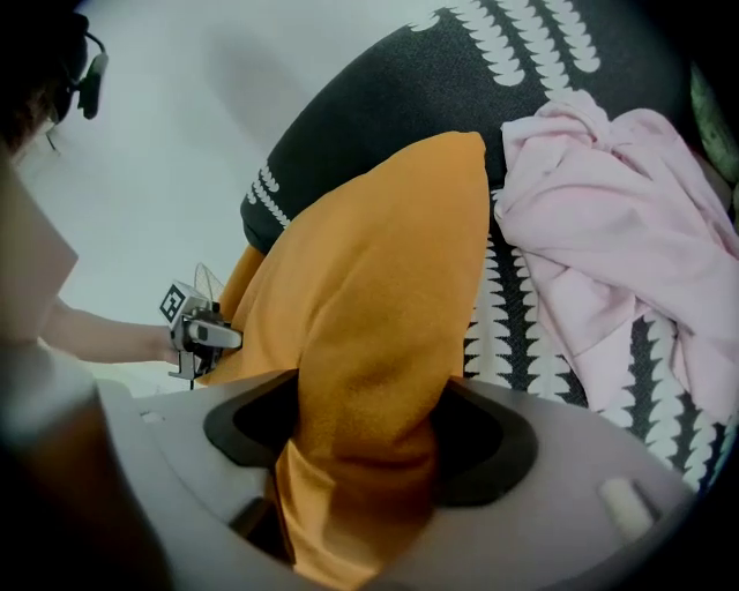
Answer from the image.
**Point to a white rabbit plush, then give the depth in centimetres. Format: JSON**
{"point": null, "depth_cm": null}

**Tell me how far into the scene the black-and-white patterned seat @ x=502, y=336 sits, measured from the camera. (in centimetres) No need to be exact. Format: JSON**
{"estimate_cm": 17}

